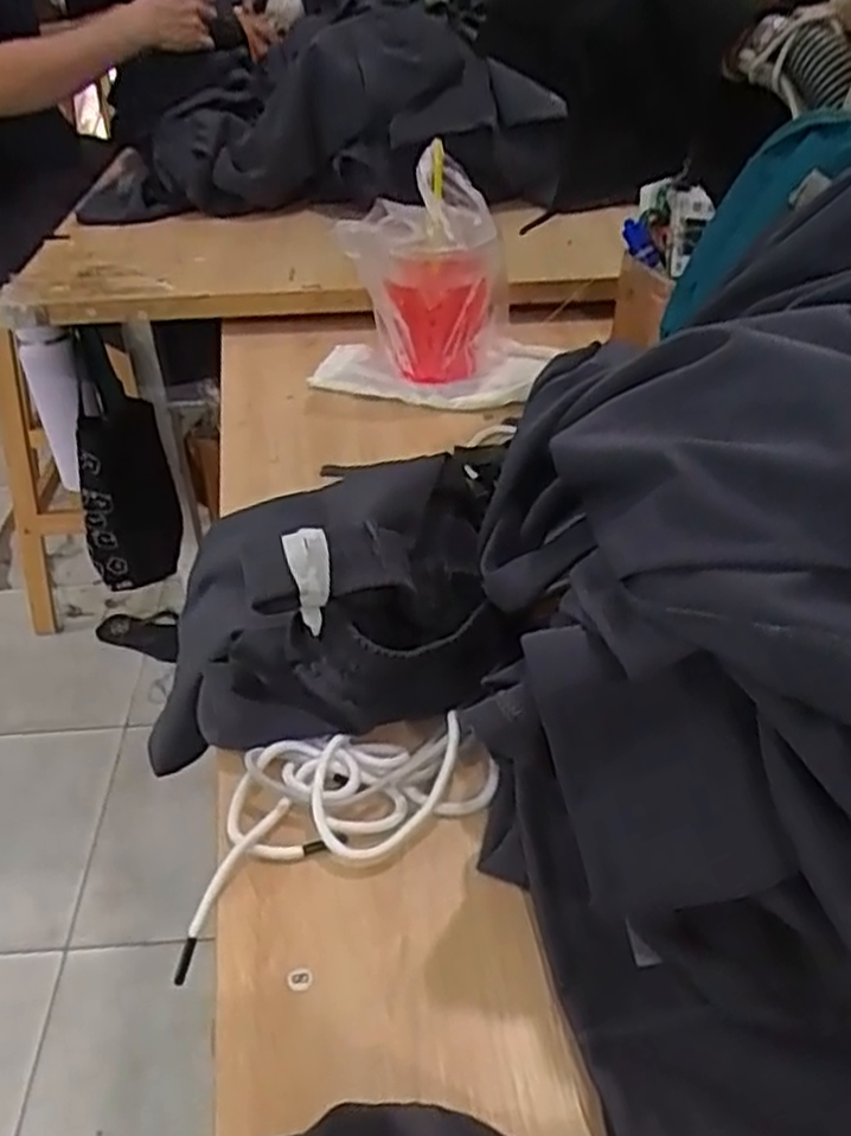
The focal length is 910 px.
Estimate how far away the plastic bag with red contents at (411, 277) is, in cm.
86.6
